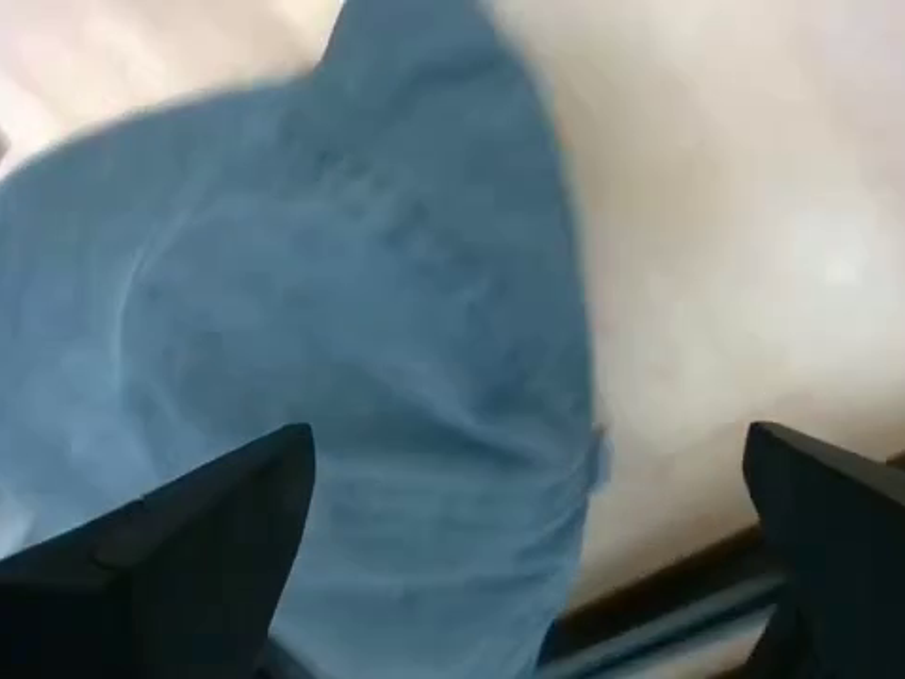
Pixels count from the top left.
Vertical direction from the gripper axis to the grey hat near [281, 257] in wrist view:
Up.
the grey hat lateral offset from jaws:
66 millimeters left.
fingertips to the grey hat along approach axis:
82 millimeters.
